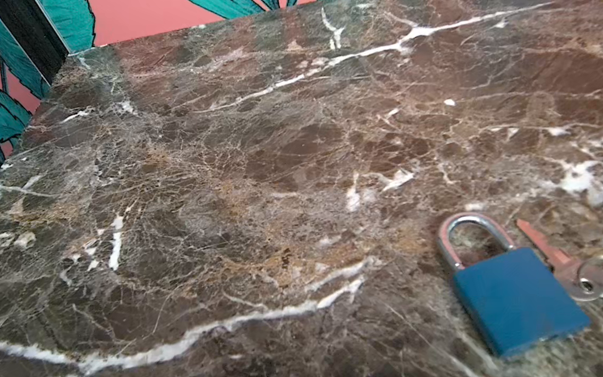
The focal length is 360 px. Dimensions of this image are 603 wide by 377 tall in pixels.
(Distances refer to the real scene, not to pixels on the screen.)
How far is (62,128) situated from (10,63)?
154 mm

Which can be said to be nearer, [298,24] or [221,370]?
[221,370]

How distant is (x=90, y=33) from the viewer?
0.407 m

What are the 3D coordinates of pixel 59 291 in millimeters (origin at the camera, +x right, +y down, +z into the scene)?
(-144, 57, 200)

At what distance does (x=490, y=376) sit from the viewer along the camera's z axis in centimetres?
15.1

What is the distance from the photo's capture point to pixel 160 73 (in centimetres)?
32.9

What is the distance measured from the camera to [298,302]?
0.586ft

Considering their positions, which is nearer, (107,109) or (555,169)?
(555,169)

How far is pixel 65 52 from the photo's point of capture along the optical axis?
0.413 metres

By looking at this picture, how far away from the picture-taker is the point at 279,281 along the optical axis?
187 mm

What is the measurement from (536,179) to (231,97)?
21.3cm

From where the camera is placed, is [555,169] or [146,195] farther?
[146,195]

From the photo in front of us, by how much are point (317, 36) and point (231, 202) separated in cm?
17.7

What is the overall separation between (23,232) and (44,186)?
39mm

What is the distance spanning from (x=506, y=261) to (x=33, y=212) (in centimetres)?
29.3

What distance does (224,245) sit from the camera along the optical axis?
8.06 inches

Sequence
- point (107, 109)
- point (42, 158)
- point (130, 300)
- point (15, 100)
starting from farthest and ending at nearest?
point (15, 100), point (107, 109), point (42, 158), point (130, 300)

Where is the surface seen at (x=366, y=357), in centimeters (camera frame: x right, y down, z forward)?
(2.8, 7.0, 16.0)

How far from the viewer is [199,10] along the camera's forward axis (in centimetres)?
40.0

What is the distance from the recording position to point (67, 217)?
234 mm

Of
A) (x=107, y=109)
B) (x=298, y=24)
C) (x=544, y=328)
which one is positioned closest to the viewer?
(x=544, y=328)

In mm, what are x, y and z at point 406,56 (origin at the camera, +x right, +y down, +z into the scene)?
(79, -95, 288)

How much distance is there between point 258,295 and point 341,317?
0.043 meters
